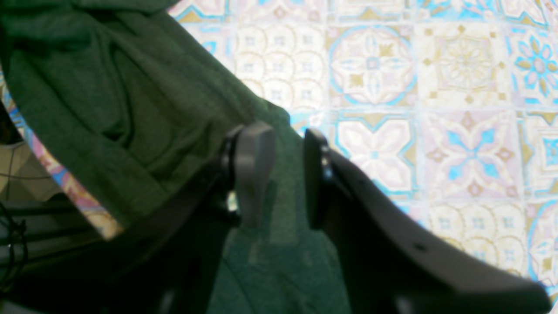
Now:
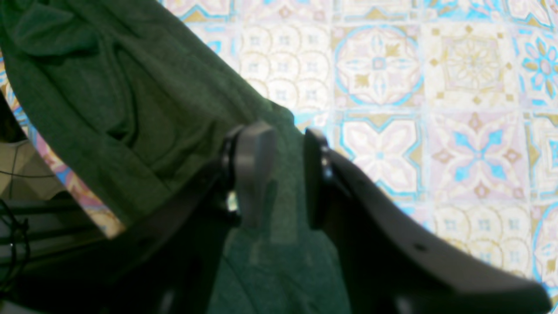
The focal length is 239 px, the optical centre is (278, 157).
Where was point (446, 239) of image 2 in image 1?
[442, 238]
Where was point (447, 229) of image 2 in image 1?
[442, 227]
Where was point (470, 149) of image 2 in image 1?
[463, 148]
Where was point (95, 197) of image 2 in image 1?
[91, 198]
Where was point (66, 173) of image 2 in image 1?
[63, 175]
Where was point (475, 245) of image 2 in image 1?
[470, 243]
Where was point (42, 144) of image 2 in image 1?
[38, 145]
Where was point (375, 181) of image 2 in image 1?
[371, 181]
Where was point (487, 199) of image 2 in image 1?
[480, 198]
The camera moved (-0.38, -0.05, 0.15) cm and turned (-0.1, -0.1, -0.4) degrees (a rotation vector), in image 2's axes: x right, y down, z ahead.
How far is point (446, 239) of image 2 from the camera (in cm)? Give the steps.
Same point in image 1: (442, 238)
Lens distortion: small
Without the rotation = (442, 238) rotated by (0.1, 0.1, 0.4) degrees = (442, 239)
Shift in x = 442 - 446 = -4 px, too small to triangulate
Depth: about 20.5 cm
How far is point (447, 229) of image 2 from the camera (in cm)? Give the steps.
Same point in image 1: (442, 227)
Lens distortion: small
Without the rotation = (442, 227) rotated by (0.1, 0.1, 0.4) degrees = (442, 228)
Shift in x = 442 - 447 = -5 px, too small to triangulate
Depth: about 20.6 cm
